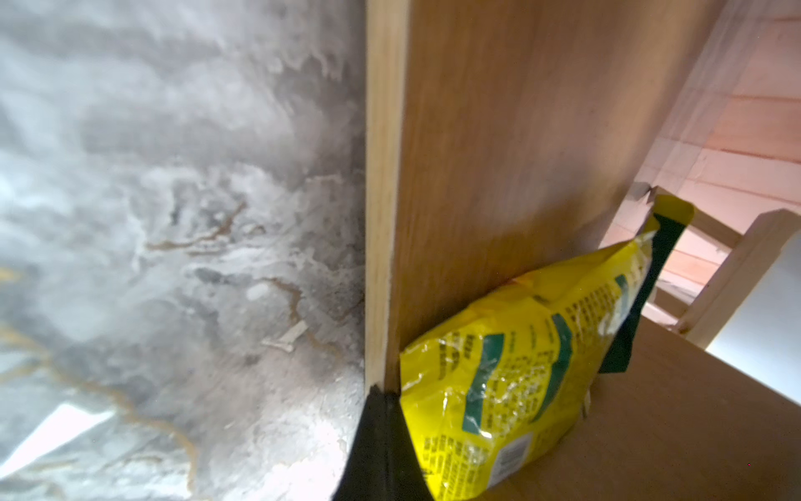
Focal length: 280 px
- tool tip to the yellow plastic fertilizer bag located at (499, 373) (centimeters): 3.9
